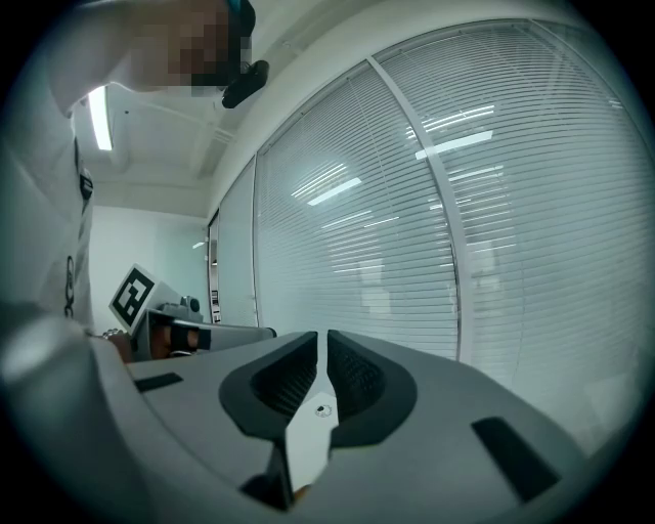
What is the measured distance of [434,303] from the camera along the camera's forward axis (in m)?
0.373

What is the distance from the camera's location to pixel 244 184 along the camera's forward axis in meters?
1.211

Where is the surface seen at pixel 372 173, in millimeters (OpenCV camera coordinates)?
(155, -307, 499)

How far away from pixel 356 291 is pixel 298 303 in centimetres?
32.2

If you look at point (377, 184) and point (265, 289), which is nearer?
point (377, 184)

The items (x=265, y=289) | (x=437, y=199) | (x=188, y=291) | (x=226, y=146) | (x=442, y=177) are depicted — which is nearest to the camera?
(x=442, y=177)

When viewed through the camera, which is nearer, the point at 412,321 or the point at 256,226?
the point at 412,321

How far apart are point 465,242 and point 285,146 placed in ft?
3.505

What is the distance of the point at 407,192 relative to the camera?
0.424m

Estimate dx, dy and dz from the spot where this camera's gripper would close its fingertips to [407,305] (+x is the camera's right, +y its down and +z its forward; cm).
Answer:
(24.2, 8.4, 31.2)

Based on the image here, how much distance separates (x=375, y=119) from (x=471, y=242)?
0.573 m

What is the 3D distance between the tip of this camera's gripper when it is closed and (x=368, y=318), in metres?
0.439

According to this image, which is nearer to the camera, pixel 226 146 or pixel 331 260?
pixel 331 260

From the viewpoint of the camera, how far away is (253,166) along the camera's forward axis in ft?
3.613

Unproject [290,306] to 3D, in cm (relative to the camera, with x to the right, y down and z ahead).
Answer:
(-19.5, 23.9, 75.3)

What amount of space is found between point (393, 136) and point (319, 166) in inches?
13.62

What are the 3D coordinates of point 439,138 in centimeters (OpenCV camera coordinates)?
(34.9, -38.1, 34.9)

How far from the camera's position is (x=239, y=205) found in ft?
4.020

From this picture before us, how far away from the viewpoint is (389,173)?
0.459 meters

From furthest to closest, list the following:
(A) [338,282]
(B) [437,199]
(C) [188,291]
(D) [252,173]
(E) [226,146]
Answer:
(C) [188,291], (E) [226,146], (D) [252,173], (A) [338,282], (B) [437,199]

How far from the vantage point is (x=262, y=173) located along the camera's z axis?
99.8 centimetres

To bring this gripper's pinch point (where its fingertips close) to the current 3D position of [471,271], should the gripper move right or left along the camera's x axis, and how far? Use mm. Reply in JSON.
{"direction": "right", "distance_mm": 348}

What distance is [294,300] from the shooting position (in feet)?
2.406

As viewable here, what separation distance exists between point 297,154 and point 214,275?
2572mm

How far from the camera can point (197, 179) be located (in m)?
2.164

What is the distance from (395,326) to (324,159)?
73.7 centimetres

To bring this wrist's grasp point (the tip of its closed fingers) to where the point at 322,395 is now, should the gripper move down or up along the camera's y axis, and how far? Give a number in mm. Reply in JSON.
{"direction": "down", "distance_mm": 553}
